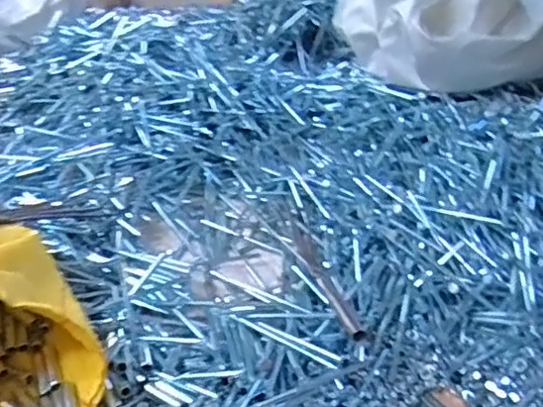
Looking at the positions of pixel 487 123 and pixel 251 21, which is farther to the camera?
pixel 251 21

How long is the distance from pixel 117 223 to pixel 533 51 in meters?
0.727

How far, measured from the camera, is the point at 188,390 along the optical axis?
57.3 cm

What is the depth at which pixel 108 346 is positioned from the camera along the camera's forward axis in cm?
60.1

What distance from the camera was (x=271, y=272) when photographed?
801 mm

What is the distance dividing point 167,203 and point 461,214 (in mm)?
420

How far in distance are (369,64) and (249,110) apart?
236mm

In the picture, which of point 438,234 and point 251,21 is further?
point 251,21

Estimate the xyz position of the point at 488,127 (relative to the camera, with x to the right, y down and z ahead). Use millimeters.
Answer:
(330, -116, 910)

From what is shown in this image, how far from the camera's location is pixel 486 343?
0.647 metres

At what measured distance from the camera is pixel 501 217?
30.77 inches

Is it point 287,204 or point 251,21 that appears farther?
point 251,21

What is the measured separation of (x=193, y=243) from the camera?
2.750 feet

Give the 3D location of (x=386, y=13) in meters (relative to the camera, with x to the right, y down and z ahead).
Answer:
(0.198, -0.325, 1.030)

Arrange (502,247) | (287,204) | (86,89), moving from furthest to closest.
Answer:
1. (86,89)
2. (287,204)
3. (502,247)

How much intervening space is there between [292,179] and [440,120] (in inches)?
11.16

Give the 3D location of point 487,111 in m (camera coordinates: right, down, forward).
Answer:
(0.341, -0.145, 0.945)

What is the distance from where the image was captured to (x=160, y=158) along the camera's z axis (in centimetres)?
96.4

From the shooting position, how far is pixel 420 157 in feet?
3.244

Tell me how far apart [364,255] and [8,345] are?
0.415m

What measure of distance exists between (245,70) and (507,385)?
2.626 ft

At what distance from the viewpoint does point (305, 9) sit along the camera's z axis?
4.692ft

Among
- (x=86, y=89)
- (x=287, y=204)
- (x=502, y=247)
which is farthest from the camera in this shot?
(x=86, y=89)
